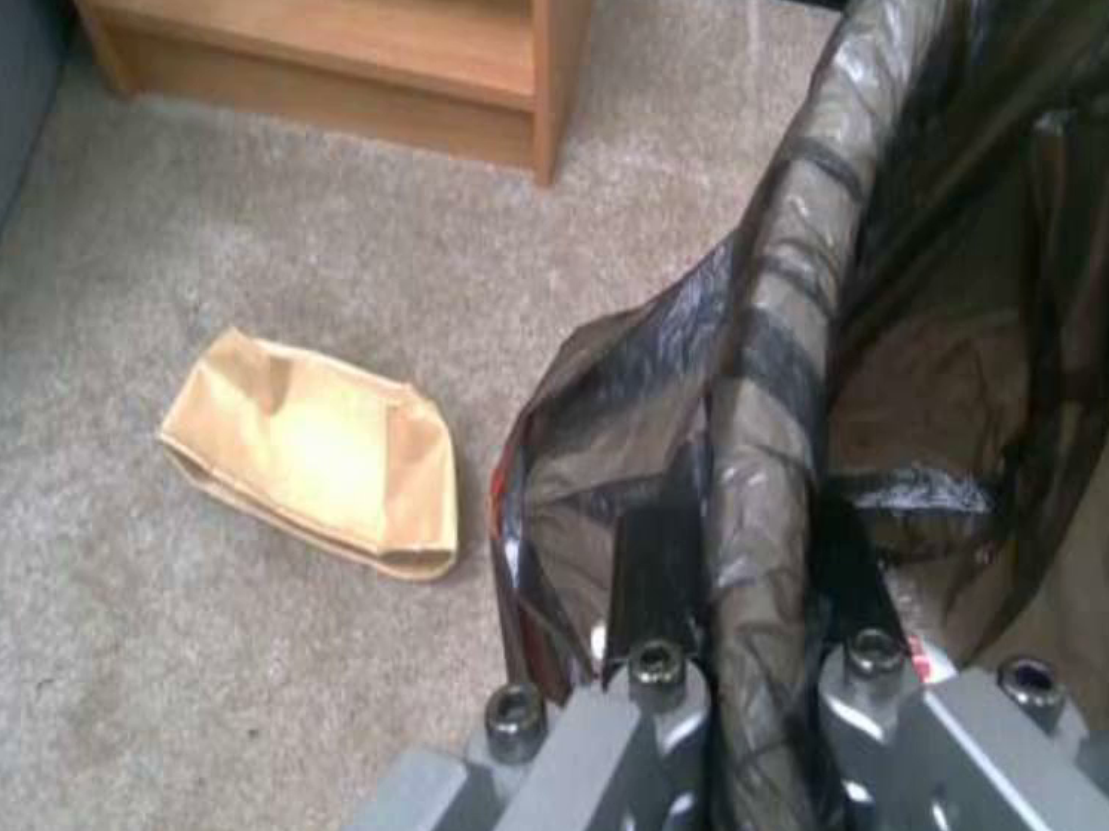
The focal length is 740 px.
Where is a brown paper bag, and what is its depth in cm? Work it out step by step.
Position in the image: (313, 453)
Opposite edges: (183, 384), (458, 506)
Apparent size = √((458 - 183)² + (506 - 384)²) = 301 px
Real size ≈ 18.4 cm
Depth = focal length × real size / apparent size = 740 × 18.4 / 301 = 45.2 cm
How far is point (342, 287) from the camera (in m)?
0.595
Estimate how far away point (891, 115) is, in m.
0.132
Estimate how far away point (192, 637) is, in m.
0.456
